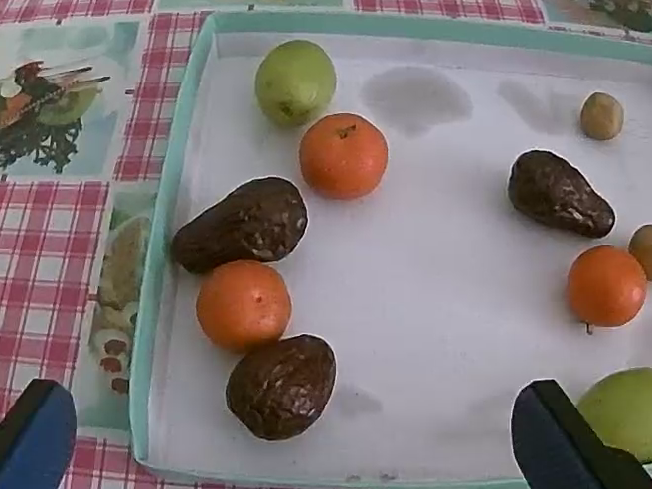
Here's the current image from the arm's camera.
Find the green fruit seen at <295, 81> in the image. Is the white tray seen at <475, 301> to the right or left of it?
right

Which way must the white tray seen at <475, 301> move to reach the small brown fruit seen at <601, 116>, left or right?
right

The small brown fruit seen at <601, 116> is the target. Which way does the dark avocado seen at <244, 226> have to move in the image to reach it, right or left?
right

quick one: in the image, would the dark avocado seen at <244, 226> go down or up to get to the small brown fruit seen at <601, 116>?
up

